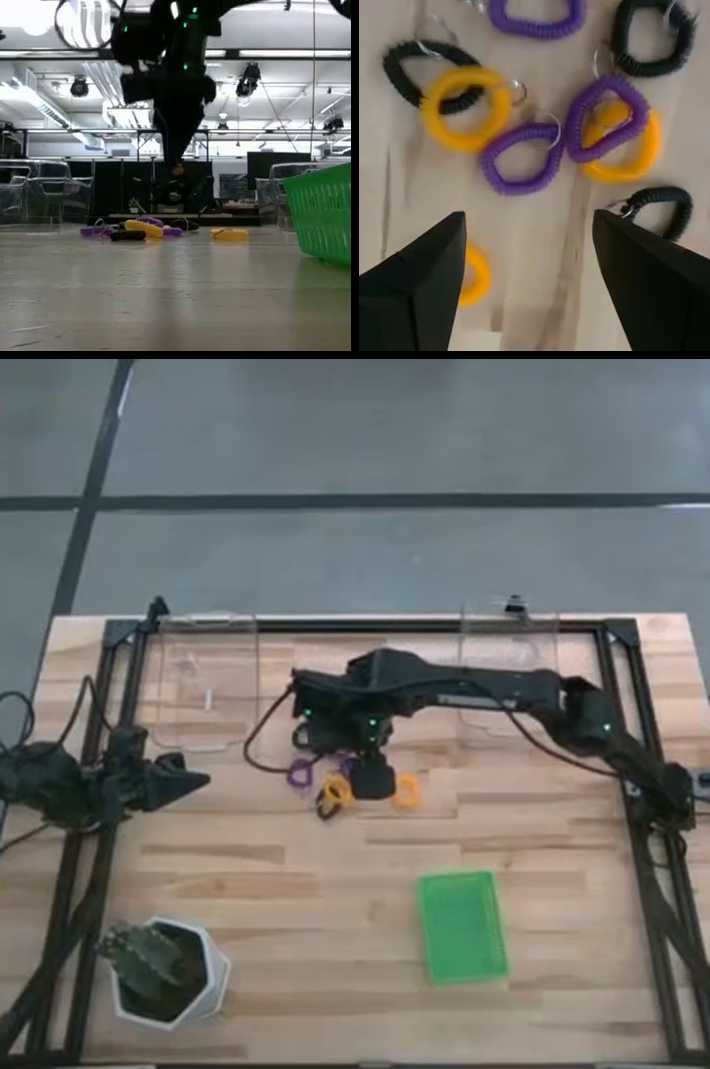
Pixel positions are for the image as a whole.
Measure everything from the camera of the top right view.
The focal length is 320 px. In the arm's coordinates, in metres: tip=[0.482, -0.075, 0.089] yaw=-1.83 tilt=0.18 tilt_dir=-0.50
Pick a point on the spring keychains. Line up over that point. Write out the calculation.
Spring keychains: at (522, 155)
Where the gripper would land: (516, 177)
Offset right in the image ~ 0.003 m
Offset up in the image ~ 0.014 m
Image right, in the arm's axes = (cos(yaw), sin(yaw)) = (cos(-1.83), sin(-1.83)) = (-0.256, -0.967)
Image up, in the arm's axes = (-sin(yaw), cos(yaw)) = (0.967, -0.256)
Move = offset right * image right + offset up * image up = 0.003 * (-0.256, -0.967) + 0.014 * (0.967, -0.256) = (0.013, -0.006) m
New position = tip + move = (0.482, -0.075) + (0.013, -0.006) = (0.495, -0.081) m
Distance to move = sqrt(0.013**2 + (-0.006)**2) = 0.014 m
Lined up to begin with (within 0.02 m)? 0.014 < 0.02, so yes
